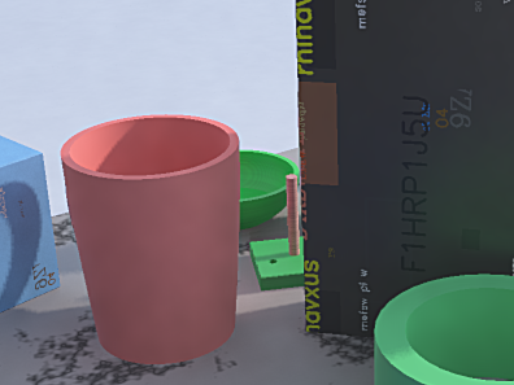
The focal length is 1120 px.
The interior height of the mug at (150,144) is 94 mm.
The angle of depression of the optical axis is 24°.
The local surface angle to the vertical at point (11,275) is 0°.
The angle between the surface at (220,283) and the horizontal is 85°.
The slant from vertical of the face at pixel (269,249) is 90°.
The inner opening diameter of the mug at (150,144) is 76 mm.
